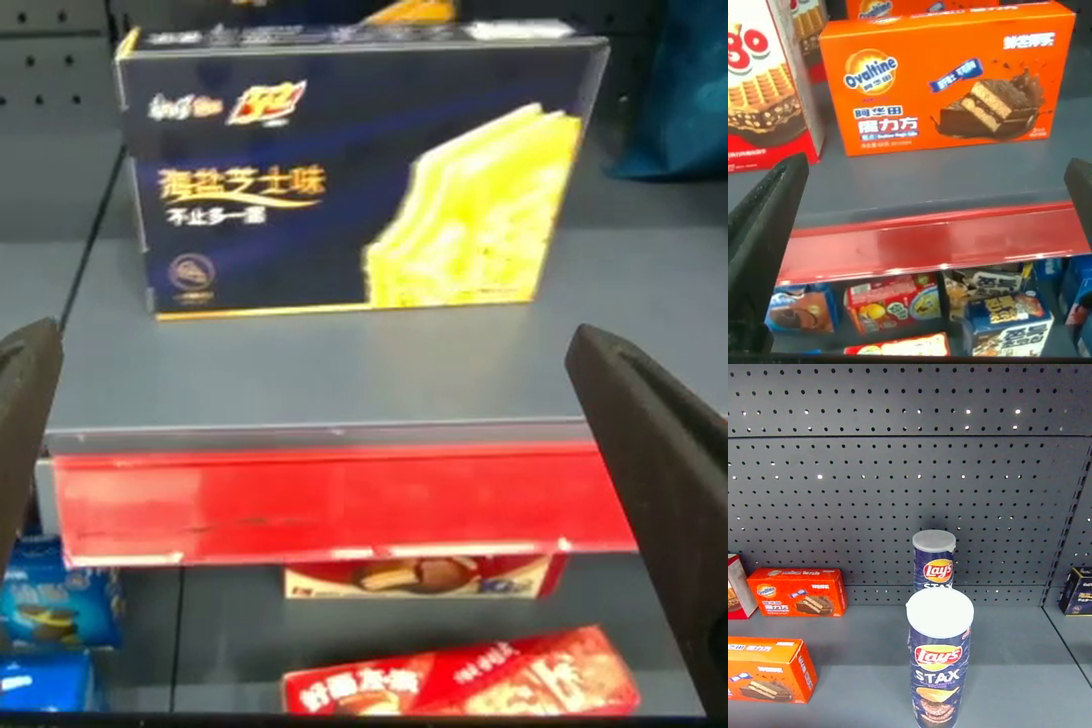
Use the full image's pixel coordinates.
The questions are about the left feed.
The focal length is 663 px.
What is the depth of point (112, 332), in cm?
27.8
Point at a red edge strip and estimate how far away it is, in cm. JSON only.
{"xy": [336, 496], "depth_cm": 23.4}
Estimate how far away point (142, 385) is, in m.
0.253
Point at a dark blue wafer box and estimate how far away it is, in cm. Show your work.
Location: (367, 172)
Edges: (133, 170), (578, 149)
Size in pixels = √((578 − 133)² + (170 − 149)²) = 445 px
True size ≈ 16.4 cm
Depth = focal length × true size ÷ size in pixels = 663 × 16.4 ÷ 445 = 24.4 cm
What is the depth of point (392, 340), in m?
0.270
